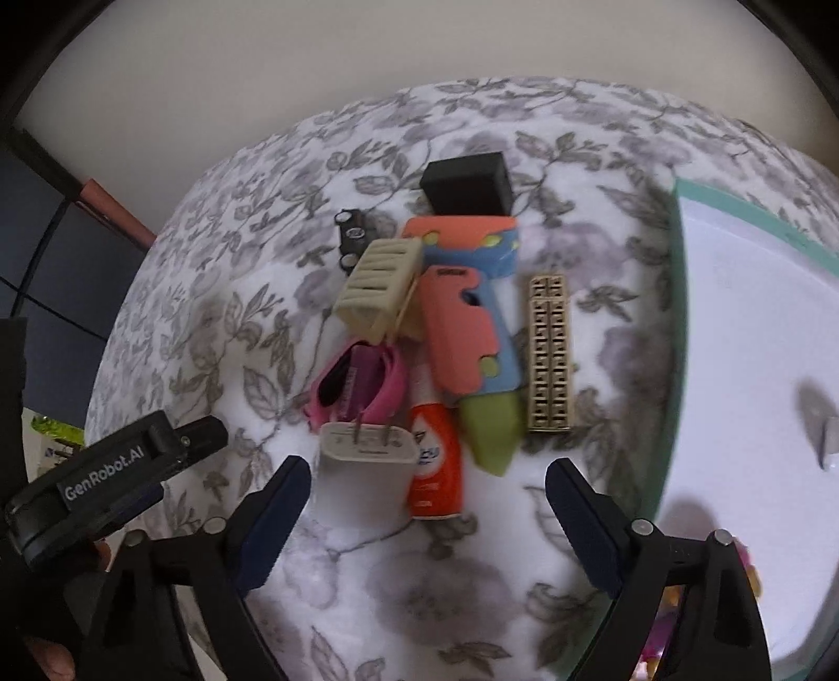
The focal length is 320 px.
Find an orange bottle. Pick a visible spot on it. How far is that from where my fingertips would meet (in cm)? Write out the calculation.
Where the fingertips would meet: pixel (428, 457), depth ≈ 12.9 cm
Orange bottle: pixel (435, 495), depth ≈ 13.3 cm
Forward = object depth - fingertip depth = 13.3 - 12.9 = 0.4 cm
Right of the fingertips ≈ 0.3 cm
Down from the fingertips ≈ 1.8 cm
Straight-line distance = sqrt(forward^2 + right^2 + down^2) = sqrt(0.4^2 + 0.3^2 + 1.8^2) = 1.9 cm
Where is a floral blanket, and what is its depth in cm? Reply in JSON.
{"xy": [225, 327], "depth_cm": 25.2}
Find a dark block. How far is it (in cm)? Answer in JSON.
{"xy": [467, 185], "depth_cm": 16.8}
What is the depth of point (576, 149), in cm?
19.2
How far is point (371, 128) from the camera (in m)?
0.298
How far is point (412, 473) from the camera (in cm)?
13.2
